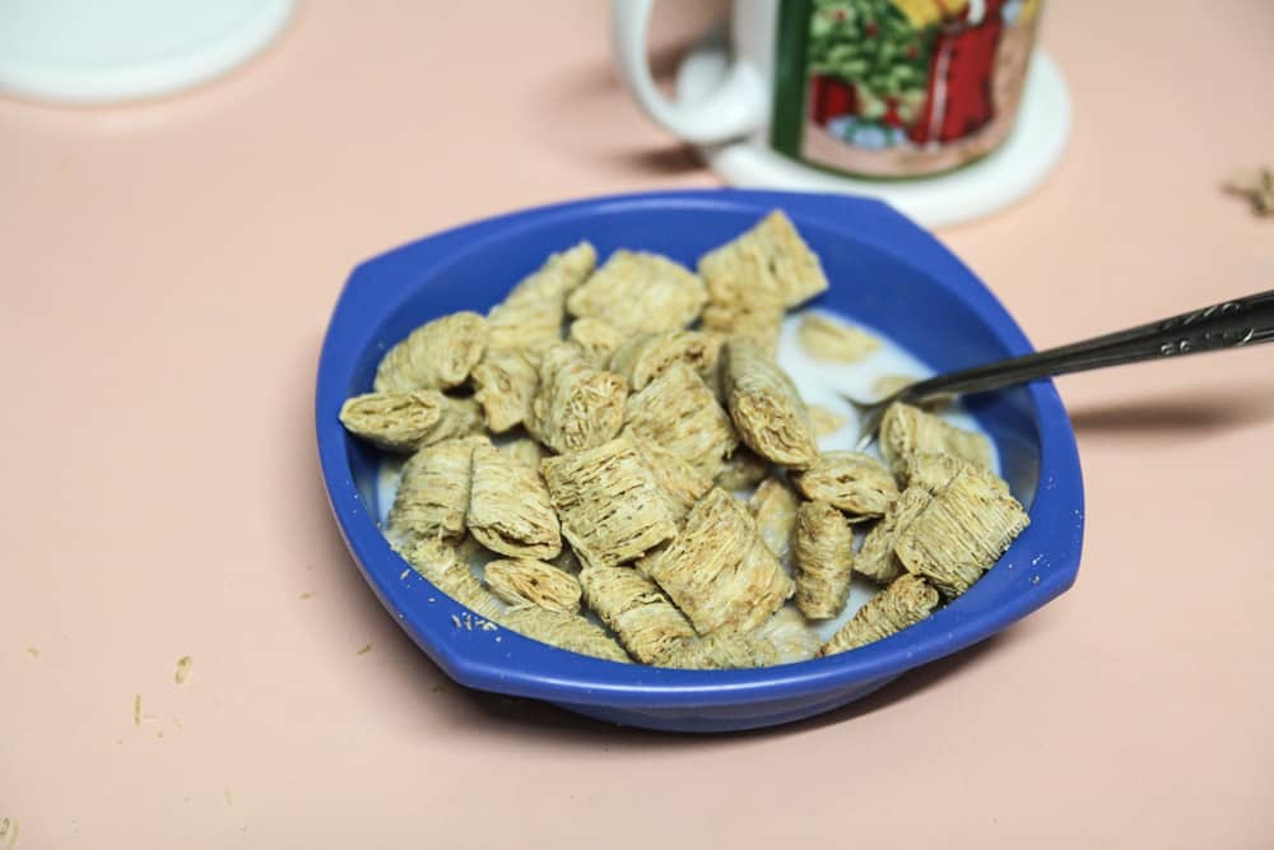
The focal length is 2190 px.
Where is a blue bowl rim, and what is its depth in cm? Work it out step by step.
Location: (684, 686)
Endpoints: (321, 469), (1079, 495)
Apparent span = √((1079 - 321)² + (495 - 469)²) = 758 px
Physical span ≈ 14.7 cm
Distance = focal length × physical span / apparent span = 2190 × 14.7 / 758 = 42.5 cm
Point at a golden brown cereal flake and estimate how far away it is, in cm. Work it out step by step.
Location: (721, 569)
Endpoints: (689, 512), (756, 626)
Apparent span = √((756 - 689)² + (626 - 512)²) = 132 px
Physical span ≈ 2.6 cm
Distance = focal length × physical span / apparent span = 2190 × 2.6 / 132 = 43.1 cm
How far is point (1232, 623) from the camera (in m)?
0.470
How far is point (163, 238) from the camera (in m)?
0.561
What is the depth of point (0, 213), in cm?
56.8
